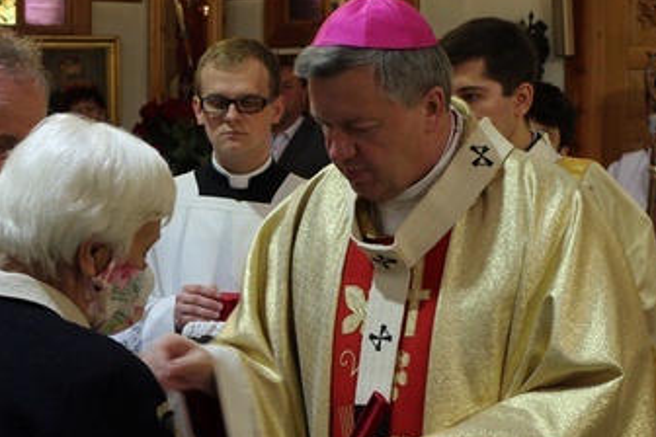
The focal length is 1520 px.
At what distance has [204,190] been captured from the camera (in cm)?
410

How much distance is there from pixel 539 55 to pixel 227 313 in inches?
211

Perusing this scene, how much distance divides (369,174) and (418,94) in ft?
0.53

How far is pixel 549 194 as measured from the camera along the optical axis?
8.97 feet

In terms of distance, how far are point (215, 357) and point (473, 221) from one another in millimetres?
525

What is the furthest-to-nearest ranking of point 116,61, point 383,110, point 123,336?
point 116,61 → point 123,336 → point 383,110

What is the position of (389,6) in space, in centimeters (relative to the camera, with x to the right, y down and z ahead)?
(11, -36, 262)

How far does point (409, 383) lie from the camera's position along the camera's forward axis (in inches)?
107

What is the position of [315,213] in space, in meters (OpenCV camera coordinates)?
(-0.02, -0.01, 2.97)

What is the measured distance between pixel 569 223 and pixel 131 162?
3.10 feet

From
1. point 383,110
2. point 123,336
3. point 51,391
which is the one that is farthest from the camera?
point 123,336

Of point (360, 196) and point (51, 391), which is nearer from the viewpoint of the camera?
point (51, 391)

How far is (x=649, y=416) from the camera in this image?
2.64 metres

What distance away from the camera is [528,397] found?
2.54m

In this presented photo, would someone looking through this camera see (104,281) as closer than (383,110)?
Yes

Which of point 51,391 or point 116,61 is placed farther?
point 116,61

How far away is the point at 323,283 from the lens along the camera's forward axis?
2.86 meters

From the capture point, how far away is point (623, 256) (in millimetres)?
2742

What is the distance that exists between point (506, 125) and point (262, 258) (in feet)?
3.27

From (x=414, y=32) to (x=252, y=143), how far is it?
56.7 inches

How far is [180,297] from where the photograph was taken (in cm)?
317

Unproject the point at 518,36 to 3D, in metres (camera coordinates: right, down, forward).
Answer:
(0.46, -0.44, 3.72)

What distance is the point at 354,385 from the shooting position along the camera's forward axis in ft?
9.04
